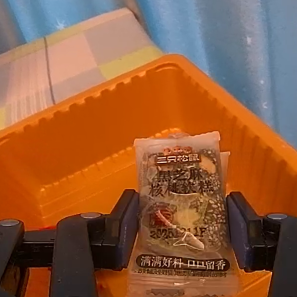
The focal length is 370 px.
Which one is less deep in the scene, the point at (49, 253) or the point at (222, 220)?
point at (49, 253)
Tell me which of the point at (116, 127) and the point at (158, 149) is more distant from the lens.
point at (116, 127)
Which has the larger distance to the camera, the point at (86, 295) or the point at (274, 19)?
point at (274, 19)
For this image, determine the depth of the point at (1, 143). Use millimeters.
341
